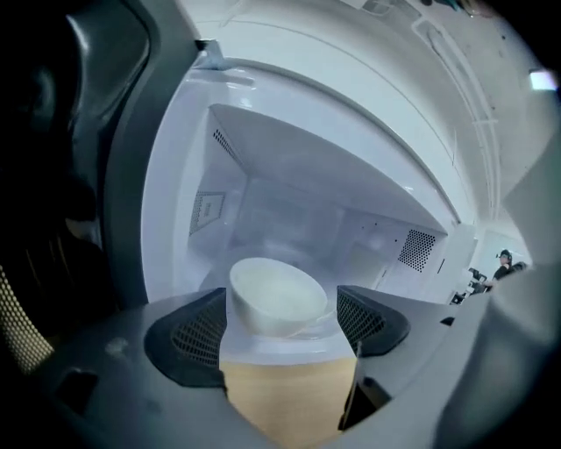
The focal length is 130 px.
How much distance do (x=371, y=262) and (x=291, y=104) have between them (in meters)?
0.277

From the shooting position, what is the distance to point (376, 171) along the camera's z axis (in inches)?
2.98

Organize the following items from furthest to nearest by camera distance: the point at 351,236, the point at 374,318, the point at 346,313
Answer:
the point at 351,236
the point at 346,313
the point at 374,318

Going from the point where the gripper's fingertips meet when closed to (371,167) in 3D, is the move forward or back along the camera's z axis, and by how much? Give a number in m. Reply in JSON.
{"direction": "back", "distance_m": 0.035}

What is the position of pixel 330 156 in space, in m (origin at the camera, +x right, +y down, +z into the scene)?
(0.033, -0.046, 0.083)

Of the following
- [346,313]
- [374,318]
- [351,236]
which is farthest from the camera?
[351,236]

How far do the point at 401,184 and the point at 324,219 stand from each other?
0.268 metres

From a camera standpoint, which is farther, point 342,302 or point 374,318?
point 342,302

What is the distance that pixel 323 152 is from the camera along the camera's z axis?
0.081 meters

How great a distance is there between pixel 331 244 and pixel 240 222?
250mm

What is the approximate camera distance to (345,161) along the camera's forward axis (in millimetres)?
82

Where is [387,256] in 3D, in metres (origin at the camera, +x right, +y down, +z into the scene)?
(0.186, 0.060, 0.197)

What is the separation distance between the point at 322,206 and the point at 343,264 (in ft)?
0.509

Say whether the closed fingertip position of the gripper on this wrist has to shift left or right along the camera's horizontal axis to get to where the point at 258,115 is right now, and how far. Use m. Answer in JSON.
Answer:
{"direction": "left", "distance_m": 0.020}

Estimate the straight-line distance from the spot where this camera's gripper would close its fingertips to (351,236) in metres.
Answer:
0.250

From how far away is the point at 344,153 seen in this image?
0.071m

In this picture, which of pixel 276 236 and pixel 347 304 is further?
pixel 276 236

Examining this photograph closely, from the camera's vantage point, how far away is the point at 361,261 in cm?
24.8

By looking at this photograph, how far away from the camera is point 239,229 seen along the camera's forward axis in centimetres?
31.1

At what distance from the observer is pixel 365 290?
7.0 centimetres

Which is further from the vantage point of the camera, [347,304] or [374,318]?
[347,304]

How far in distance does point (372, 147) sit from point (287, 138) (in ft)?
0.177

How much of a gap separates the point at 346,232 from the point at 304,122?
31.4cm

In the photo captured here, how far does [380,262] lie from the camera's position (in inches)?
8.08

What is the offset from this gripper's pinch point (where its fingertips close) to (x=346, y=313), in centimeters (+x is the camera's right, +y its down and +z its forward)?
(3.3, 0.5, -3.9)

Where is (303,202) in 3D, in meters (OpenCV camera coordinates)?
(0.053, -0.053, 0.329)

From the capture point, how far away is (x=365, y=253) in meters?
0.245
